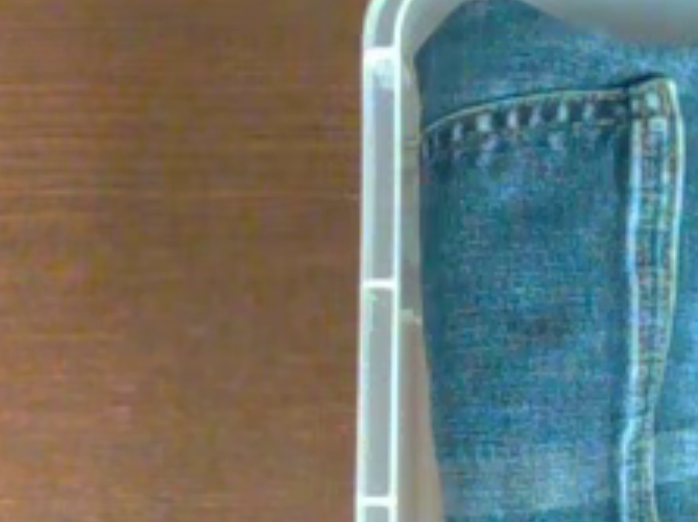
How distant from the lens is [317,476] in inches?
14.85

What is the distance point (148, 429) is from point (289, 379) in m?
0.055

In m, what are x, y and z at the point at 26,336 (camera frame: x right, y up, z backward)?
(-0.119, -0.028, -0.396)

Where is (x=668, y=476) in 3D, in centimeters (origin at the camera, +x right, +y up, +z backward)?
(7.9, -5.4, -24.5)

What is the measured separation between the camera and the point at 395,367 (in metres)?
0.242

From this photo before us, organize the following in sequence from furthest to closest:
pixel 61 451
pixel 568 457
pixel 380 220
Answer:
1. pixel 61 451
2. pixel 380 220
3. pixel 568 457

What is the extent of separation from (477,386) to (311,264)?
166 millimetres

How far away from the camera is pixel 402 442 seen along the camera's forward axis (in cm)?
24.5

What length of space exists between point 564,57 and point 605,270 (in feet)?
0.170

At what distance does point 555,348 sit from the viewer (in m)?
0.228

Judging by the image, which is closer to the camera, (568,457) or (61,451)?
(568,457)

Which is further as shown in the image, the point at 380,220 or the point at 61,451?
the point at 61,451

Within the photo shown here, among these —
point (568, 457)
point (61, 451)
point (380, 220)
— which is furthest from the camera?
point (61, 451)

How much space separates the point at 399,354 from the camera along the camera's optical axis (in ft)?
0.799

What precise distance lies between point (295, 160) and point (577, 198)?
0.180m

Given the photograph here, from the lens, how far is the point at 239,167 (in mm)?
396

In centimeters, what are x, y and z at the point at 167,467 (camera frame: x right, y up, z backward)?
(-6.5, -7.6, -38.4)

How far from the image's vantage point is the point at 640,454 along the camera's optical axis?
237mm

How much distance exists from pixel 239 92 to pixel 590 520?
234mm

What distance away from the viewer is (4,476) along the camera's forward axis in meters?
0.389

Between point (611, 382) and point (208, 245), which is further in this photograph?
point (208, 245)

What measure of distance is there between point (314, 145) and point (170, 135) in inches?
2.18

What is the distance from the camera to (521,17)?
0.246 meters
